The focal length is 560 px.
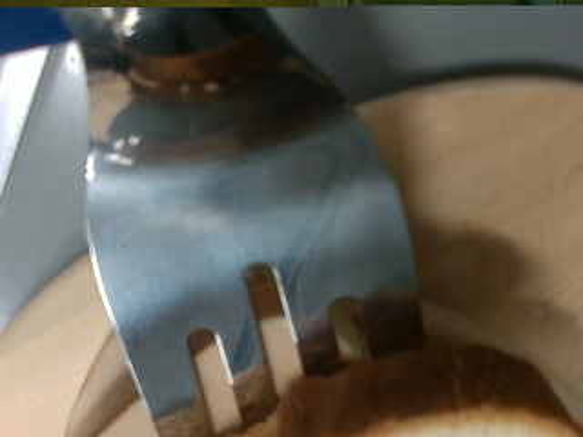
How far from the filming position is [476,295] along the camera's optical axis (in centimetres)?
11.8

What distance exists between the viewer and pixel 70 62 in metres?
0.11

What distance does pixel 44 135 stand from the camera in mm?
118

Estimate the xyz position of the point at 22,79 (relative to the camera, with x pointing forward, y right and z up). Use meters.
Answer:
(0.114, -0.056, 0.028)

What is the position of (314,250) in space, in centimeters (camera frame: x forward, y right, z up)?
(8.5, 0.2, -0.5)

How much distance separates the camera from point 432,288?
0.12m

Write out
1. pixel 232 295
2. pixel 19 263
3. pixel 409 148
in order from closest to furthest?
pixel 232 295, pixel 409 148, pixel 19 263

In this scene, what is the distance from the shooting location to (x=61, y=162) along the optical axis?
0.12 metres

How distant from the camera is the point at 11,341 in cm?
11.6

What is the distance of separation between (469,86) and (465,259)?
0.04m

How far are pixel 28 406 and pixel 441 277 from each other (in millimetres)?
93

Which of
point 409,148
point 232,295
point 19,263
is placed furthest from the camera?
point 19,263

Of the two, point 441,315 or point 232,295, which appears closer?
point 232,295

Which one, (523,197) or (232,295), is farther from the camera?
(523,197)

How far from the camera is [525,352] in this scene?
123 millimetres

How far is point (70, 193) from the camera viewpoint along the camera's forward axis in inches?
4.82

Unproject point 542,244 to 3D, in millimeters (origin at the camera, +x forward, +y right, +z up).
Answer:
(115, 50, -6)

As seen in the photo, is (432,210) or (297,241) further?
(432,210)

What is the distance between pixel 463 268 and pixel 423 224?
0.045 ft

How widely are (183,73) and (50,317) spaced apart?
0.06 metres

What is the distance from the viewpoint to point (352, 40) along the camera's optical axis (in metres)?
0.11

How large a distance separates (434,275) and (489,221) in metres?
0.02
